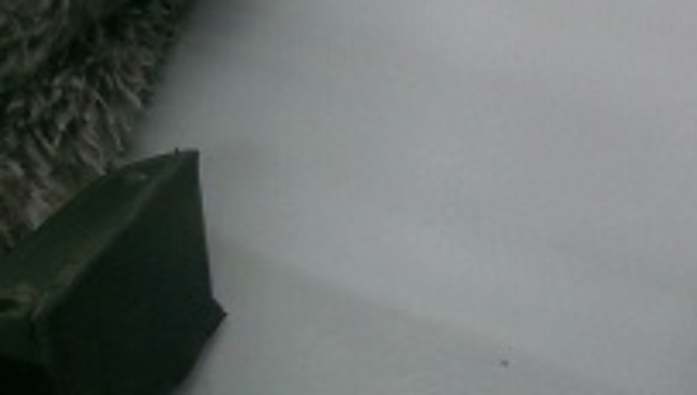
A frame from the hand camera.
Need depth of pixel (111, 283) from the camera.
73 mm
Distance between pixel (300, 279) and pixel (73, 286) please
44 mm
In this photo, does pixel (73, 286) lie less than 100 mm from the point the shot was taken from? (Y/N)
Y
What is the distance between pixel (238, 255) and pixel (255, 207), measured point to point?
7 mm
